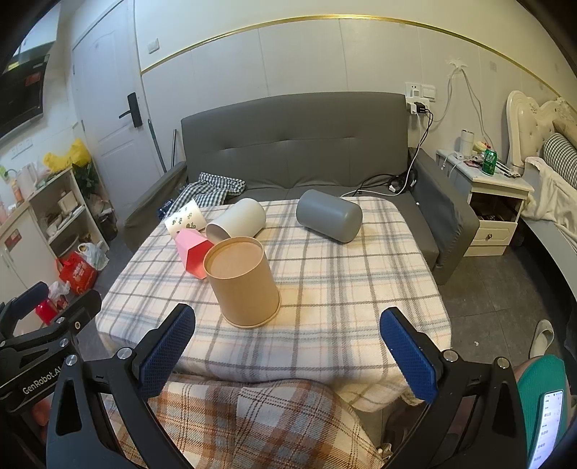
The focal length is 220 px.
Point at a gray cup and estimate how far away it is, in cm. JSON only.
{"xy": [335, 217], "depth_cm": 34.6}
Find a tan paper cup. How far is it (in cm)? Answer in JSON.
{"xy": [237, 267], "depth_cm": 23.8}
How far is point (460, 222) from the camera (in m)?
0.51
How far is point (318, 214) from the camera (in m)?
0.36
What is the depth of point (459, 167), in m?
0.73
